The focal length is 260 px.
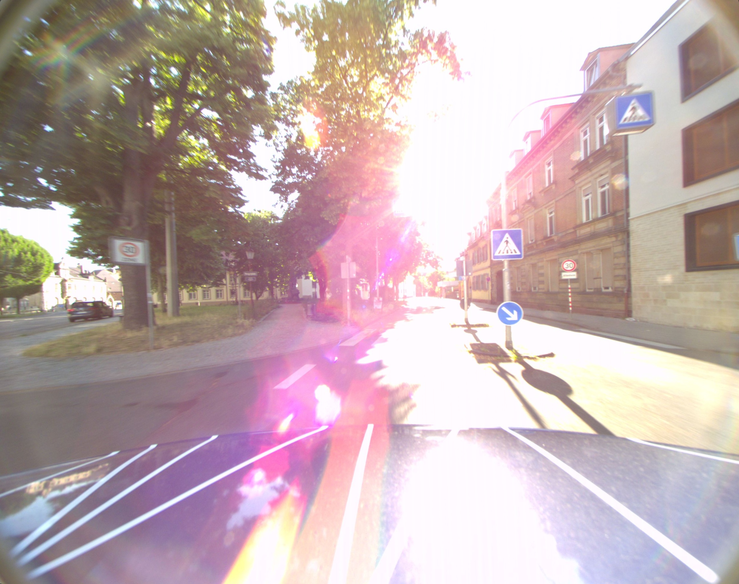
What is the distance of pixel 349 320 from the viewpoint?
1223cm

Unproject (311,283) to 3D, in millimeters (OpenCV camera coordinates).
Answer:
(-14739, -2727, 64079)

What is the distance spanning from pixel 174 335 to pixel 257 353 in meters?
3.51

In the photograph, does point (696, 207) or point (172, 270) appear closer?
point (696, 207)

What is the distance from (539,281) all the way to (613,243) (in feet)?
23.3

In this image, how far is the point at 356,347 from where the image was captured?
834 centimetres

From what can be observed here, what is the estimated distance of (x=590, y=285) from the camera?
14.3 metres

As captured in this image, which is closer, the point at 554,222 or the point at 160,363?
the point at 160,363

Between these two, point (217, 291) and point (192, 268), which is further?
point (217, 291)

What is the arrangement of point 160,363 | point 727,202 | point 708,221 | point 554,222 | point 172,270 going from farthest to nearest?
point 554,222 → point 172,270 → point 708,221 → point 727,202 → point 160,363

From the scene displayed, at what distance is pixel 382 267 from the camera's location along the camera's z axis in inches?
1032

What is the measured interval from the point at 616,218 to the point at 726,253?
173 inches

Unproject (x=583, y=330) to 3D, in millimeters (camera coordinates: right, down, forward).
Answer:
(8486, 1432, 10342)

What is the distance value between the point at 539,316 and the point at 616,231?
17.5 feet

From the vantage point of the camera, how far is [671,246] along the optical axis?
9710 millimetres

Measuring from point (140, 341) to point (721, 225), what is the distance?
61.3 feet

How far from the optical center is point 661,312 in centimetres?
1015

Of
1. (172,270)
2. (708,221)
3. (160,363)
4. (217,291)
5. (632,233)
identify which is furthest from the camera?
(217,291)

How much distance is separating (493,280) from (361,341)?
23685 mm

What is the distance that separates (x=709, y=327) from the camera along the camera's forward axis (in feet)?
28.6

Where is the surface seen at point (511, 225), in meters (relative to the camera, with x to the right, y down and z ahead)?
(12.72, -6.23, 23.53)

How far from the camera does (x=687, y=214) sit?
9.09 m

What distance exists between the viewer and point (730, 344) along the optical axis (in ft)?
23.3
